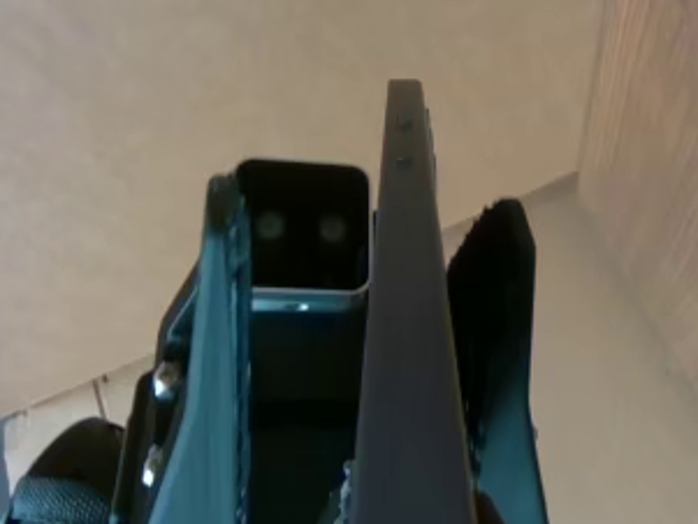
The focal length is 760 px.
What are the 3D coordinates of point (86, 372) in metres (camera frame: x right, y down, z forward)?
(-0.290, 0.123, 0.885)

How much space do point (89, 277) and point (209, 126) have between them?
0.216 metres

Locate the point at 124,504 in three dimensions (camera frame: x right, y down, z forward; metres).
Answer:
(-0.053, 0.058, 0.188)

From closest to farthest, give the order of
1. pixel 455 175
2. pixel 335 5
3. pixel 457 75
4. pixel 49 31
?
pixel 49 31, pixel 335 5, pixel 457 75, pixel 455 175

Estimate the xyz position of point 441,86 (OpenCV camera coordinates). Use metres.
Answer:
(0.075, -0.140, 0.595)

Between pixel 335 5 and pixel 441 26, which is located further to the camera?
pixel 441 26

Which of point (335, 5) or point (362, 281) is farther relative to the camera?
point (335, 5)

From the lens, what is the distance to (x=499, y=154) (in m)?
0.745

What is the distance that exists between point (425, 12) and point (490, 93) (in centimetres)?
14.6

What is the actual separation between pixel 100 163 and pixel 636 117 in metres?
0.416

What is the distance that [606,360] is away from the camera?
84.1cm

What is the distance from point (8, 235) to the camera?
1.899 feet

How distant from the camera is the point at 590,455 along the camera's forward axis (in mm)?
826

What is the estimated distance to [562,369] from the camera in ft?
2.785

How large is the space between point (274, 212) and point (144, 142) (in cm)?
33.0

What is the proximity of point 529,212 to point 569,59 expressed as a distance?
0.293 metres

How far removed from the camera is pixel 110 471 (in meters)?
0.252

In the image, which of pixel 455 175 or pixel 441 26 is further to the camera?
pixel 455 175

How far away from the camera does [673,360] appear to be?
82.5 cm

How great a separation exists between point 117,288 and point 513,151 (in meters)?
0.401

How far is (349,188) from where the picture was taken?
23.2 centimetres

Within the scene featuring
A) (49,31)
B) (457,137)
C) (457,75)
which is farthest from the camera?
(457,137)

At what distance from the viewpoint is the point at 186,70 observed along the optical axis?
1.565ft
